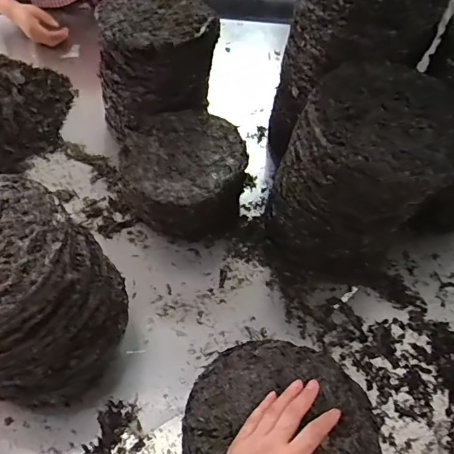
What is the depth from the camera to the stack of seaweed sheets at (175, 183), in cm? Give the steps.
Edges: (118, 162), (248, 162)
True size across the view ≈ 22.0 cm
Size in the image = 248 − 118 = 130 px
Focal length ≈ 440 px
Distance = focal length × true size ÷ size in the image = 440 × 22.0 ÷ 130 = 74.5 cm
